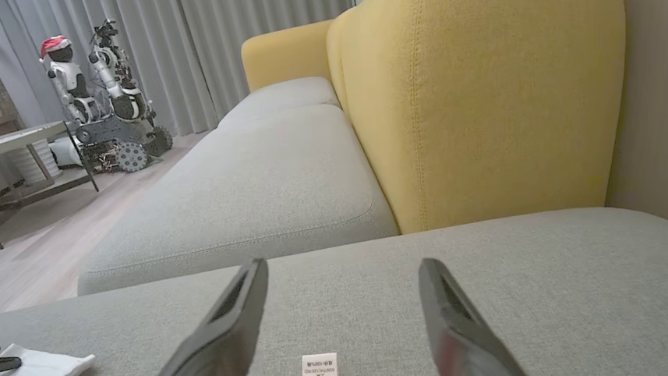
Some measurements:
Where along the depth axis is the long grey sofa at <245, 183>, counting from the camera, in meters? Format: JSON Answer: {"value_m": 0.776}
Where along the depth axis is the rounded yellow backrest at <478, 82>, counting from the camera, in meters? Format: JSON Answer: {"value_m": 0.500}
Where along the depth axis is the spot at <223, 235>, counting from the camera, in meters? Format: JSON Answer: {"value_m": 0.632}
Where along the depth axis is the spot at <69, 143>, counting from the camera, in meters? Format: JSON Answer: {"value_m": 3.104}
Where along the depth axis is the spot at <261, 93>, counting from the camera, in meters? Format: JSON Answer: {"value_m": 2.400}
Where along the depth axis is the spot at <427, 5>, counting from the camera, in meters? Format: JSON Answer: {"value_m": 0.494}
